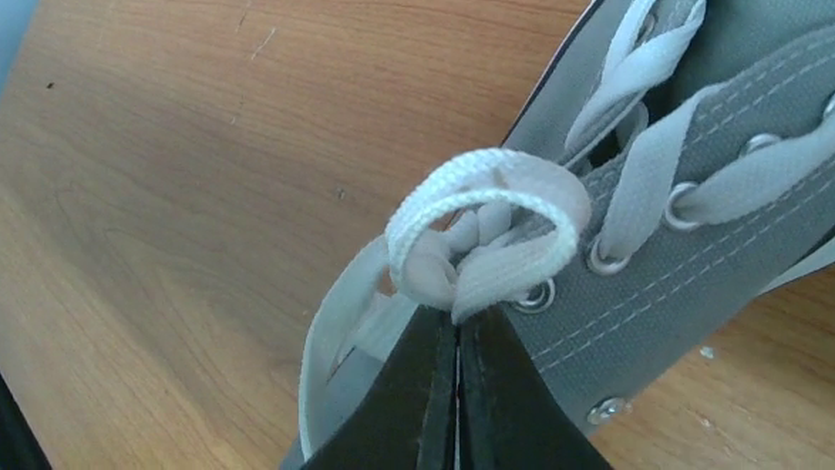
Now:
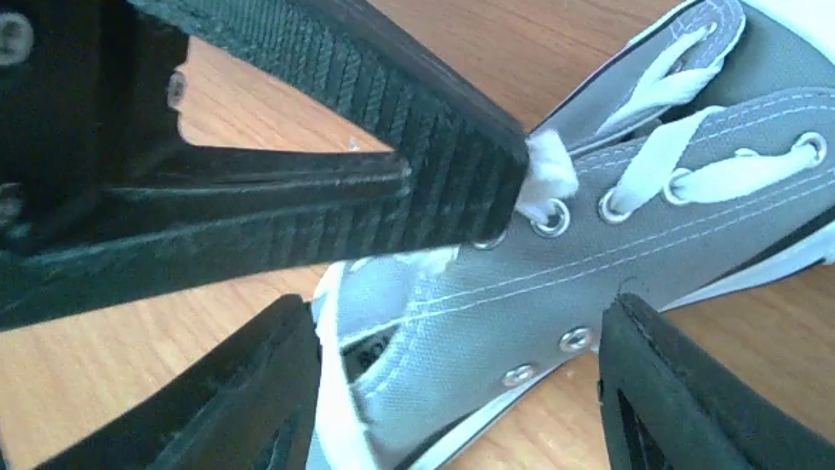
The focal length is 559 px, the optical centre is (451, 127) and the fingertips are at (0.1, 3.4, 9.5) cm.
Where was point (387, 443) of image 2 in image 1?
out of view
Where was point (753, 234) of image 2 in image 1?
[796, 234]
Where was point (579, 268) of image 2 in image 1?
[584, 337]
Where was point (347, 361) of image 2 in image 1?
out of view
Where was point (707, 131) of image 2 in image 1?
[703, 127]
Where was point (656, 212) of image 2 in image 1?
[663, 246]
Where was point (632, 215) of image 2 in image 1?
[632, 259]
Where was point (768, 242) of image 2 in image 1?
[820, 234]
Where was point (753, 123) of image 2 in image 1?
[762, 98]
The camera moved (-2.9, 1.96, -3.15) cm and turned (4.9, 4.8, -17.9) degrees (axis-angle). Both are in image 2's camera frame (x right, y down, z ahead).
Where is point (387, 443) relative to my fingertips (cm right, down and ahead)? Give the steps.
Same point in image 1: out of view, so can't triangulate
Depth ~ 13.6 cm
Right of the camera = (x - centre x) * depth / focal length = (387 - 451) * 13.6 / 559 = -1.6 cm
Down from the camera = (y - centre y) * depth / focal length = (443 - 127) * 13.6 / 559 = 7.7 cm
From the fingertips = (right, down, depth) - fingertips = (-1.6, 7.7, 13.6) - (0.1, 3.4, 9.5) = (-1.7, 4.3, 4.1) cm
If I closed now, would that point be between the fingertips? no
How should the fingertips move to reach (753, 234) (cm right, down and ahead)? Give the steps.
Same point in image 1: (796, 234)
Lens distortion: small
Without the rotation = (796, 234) rotated by (-4.9, -4.8, 17.9) degrees = (688, 371)
Parallax in y = 371 - 234 = 137 px
Pixels from centre = 371 - 127 = 244 px
Depth = (focal length * move down - pixels from centre * move ahead) / parallax = (559 * 1.96 - 244 * (-3.15)) / 137 = (1095.64 - (-768.6)) / 137 = 1864.24 / 137 = 13.6 cm
Right of the camera = (x - centre x) * depth / focal length = (753 - 451) * 13.6 / 559 = 7.3 cm
Down from the camera = (y - centre y) * depth / focal length = (234 - 127) * 13.6 / 559 = 2.6 cm
From the fingertips = (right, down, depth) - fingertips = (7.3, 2.6, 13.6) - (0.1, 3.4, 9.5) = (7.2, -0.8, 4.1) cm
If I closed now, would that point be between the fingertips? no
